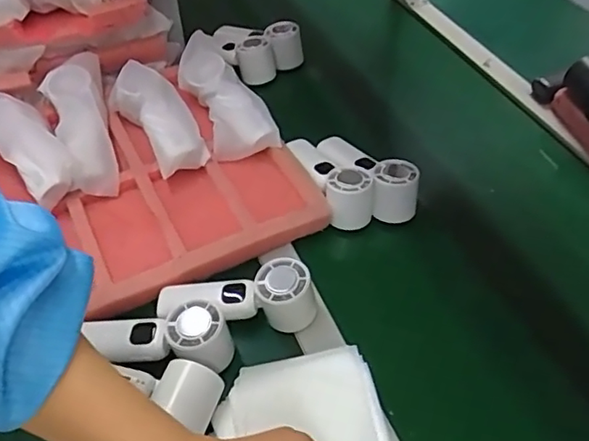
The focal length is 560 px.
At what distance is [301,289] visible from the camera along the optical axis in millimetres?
531

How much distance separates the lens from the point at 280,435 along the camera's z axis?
0.371m

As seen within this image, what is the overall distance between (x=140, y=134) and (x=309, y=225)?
0.278 meters

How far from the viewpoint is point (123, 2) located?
693 millimetres

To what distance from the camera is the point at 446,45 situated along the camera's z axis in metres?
0.949

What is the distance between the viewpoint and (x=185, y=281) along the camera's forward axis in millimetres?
573

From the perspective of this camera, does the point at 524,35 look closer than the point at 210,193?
No

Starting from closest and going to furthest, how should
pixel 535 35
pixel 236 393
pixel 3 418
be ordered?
pixel 3 418, pixel 236 393, pixel 535 35

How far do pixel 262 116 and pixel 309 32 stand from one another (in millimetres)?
331

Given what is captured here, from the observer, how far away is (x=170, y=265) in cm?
57.7

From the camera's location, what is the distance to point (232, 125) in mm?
690

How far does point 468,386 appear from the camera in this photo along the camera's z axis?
0.601 m

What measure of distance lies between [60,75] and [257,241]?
325mm

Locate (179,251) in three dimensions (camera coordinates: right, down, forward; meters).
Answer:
(-0.121, 0.033, 0.588)

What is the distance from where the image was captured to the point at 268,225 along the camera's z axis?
608mm

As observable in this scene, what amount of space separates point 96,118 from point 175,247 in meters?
0.198

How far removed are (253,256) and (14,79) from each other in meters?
0.399

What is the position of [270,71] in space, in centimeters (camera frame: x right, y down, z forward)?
(-3.6, -22.7, 84.7)

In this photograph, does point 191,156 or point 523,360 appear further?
point 191,156

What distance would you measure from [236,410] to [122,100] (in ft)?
1.379

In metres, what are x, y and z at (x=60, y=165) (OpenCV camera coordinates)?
(-0.262, -0.061, 0.624)

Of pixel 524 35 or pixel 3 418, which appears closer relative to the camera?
pixel 3 418

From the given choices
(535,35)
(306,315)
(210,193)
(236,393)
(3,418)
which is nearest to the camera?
(3,418)
